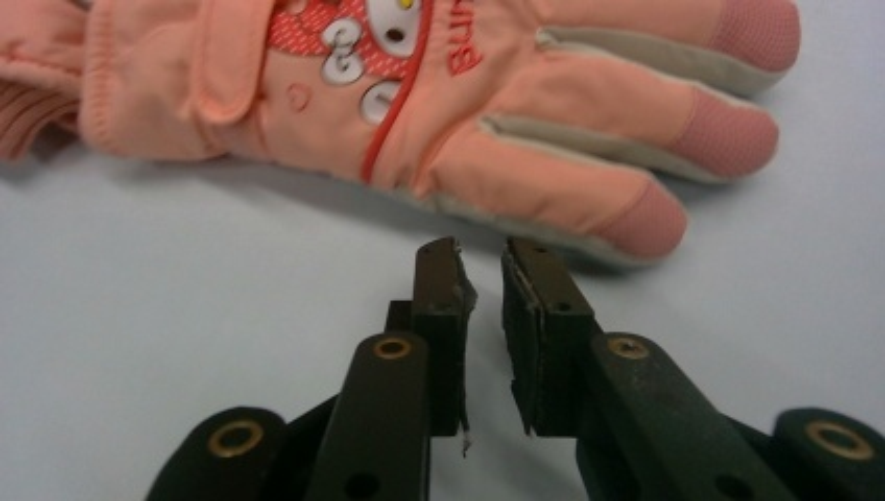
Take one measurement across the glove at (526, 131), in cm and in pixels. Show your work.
Real span ~ 21.0 cm
Opposite edges: (82, 131), (777, 131)
Apparent span = 777 - 82 = 695 px
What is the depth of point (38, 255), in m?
0.154
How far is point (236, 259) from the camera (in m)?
0.143
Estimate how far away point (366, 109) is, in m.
0.127
